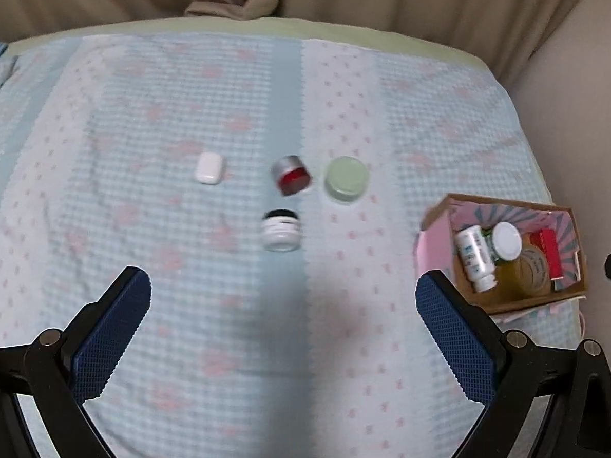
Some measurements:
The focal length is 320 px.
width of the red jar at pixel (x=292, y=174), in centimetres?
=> 5.5 centimetres.
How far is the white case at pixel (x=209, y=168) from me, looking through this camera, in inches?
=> 21.4 inches.
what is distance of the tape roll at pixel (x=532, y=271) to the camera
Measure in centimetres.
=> 44.5 centimetres.
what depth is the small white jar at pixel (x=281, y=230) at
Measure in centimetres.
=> 45.5 centimetres.
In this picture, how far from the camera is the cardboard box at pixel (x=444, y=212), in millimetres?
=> 438 millimetres.
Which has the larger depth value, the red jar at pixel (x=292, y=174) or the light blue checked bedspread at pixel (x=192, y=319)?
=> The red jar.
